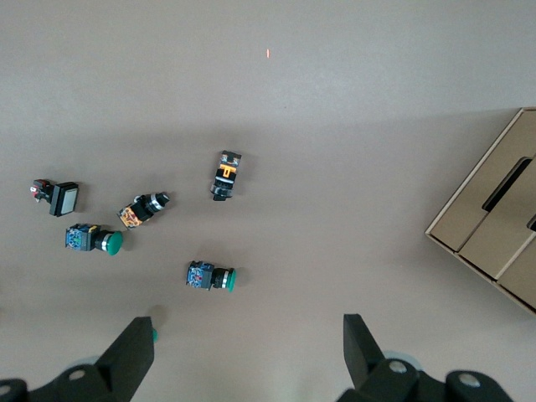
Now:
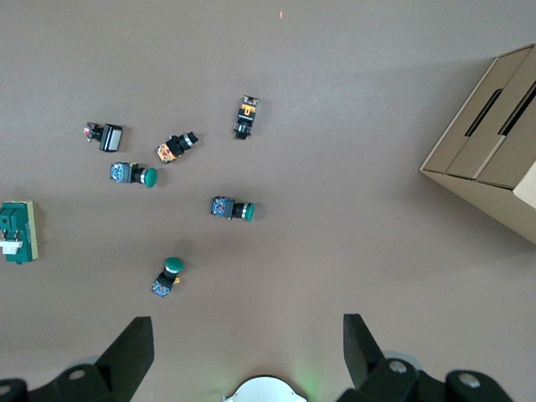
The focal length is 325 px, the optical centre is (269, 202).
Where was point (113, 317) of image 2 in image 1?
hidden
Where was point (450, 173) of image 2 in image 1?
[465, 257]
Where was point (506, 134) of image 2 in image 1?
[535, 230]
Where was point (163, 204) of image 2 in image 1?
[131, 270]
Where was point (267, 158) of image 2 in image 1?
[251, 220]
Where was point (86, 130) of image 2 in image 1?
[33, 189]
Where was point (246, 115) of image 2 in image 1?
[225, 177]
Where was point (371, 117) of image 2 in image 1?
[372, 175]
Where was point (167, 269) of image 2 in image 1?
hidden
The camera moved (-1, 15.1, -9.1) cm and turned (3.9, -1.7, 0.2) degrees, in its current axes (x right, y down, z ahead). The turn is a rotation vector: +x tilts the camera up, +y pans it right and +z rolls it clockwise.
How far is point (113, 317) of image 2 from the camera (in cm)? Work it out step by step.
Same point in image 1: hidden, so can't triangulate
Depth ≈ 69.5 cm
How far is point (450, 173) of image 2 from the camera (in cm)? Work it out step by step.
Same point in image 1: (465, 257)
Lens distortion: small
Without the rotation = (465, 257) rotated by (-3.9, 1.7, -0.2) degrees = (482, 281)
Disparity in y = 281 - 173 = 108 px
Pixels from centre = 281 - 202 = 79 px
Depth = (focal length · move down - pixels from centre · move ahead) / disparity = (325 · 15.1 - 79 · (-9.1)) / 108 = (4907.5 - (-718.9)) / 108 = 5626.4 / 108 = 52.1 cm
